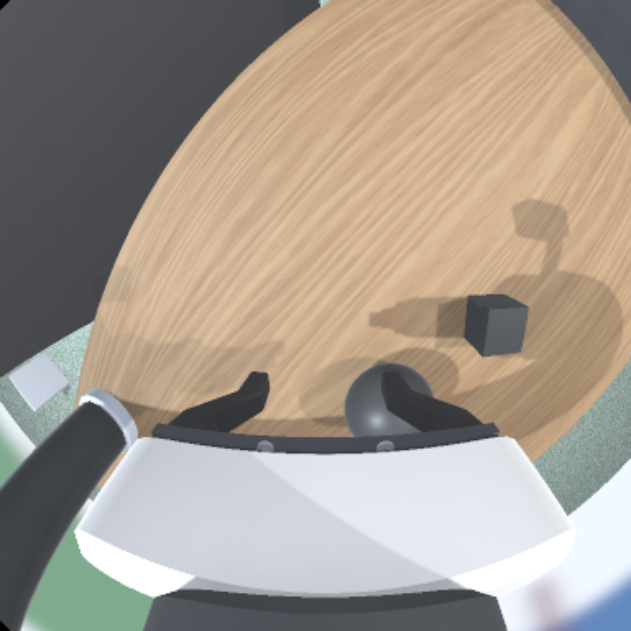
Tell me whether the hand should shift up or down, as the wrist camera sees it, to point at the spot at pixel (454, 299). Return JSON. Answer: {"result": "up"}
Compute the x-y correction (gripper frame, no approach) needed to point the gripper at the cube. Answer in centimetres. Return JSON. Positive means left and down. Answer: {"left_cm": -11.6, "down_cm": -1.2}
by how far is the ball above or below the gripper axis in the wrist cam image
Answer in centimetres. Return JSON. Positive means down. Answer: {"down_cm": 3.6}
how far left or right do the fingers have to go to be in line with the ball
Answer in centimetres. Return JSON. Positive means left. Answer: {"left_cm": -2.9}
